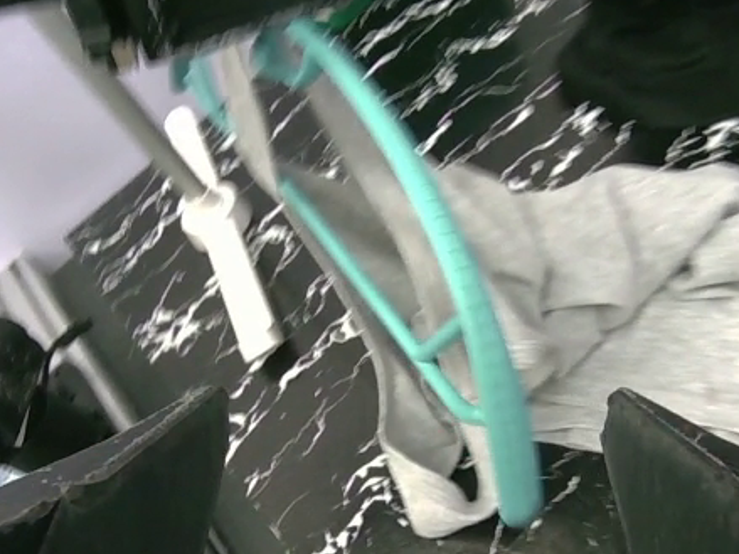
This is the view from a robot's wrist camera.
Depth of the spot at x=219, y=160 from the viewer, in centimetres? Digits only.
70

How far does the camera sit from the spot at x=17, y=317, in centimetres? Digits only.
68

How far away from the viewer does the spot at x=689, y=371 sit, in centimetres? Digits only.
36

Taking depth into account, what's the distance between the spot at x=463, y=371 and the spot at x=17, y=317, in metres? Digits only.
0.59

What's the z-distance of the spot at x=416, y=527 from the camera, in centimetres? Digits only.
37

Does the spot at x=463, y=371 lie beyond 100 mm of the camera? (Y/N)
Y

